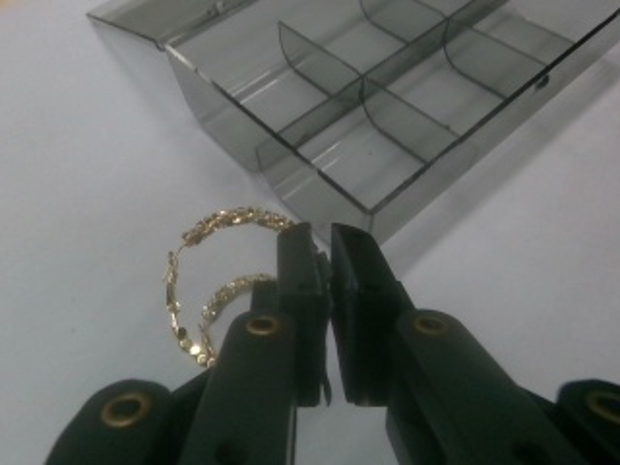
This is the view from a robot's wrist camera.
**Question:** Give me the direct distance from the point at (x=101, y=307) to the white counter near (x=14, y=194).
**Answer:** 8.1cm

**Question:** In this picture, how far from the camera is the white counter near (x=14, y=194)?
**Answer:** 19.0cm

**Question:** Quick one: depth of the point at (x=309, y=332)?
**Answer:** 7.7cm

